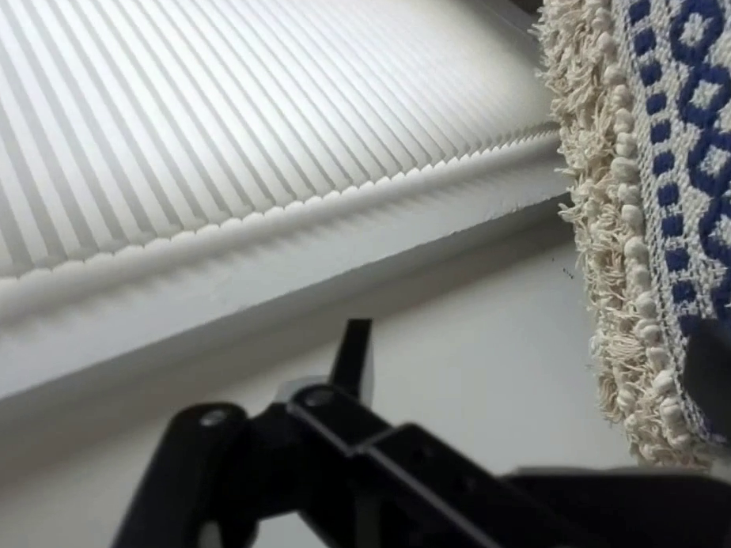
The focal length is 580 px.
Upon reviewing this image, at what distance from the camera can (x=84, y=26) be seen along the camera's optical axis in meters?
0.691

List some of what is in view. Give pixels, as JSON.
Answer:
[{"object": "window blind", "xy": [180, 107]}]

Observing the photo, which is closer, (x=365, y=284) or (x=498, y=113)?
(x=365, y=284)

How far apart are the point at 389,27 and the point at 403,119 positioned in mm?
206

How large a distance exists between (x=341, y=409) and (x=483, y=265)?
58.9 cm

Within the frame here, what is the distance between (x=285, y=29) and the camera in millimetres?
785

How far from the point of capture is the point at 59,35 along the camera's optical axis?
26.41 inches

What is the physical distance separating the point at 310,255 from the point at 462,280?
0.184 m

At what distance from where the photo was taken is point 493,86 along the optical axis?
818 mm

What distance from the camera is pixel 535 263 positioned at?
0.701 m

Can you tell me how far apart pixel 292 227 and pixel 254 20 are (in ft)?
1.146

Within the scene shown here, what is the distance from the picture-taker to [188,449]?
10.1cm

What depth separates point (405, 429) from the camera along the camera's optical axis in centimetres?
9.7

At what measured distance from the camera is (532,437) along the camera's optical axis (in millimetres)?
559

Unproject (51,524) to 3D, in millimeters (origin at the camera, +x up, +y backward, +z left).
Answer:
(-185, -449, 230)

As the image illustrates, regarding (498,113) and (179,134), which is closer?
(179,134)

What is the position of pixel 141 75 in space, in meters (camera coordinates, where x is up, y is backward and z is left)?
(0.218, -0.661, 0.244)

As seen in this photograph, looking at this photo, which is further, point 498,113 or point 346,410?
point 498,113
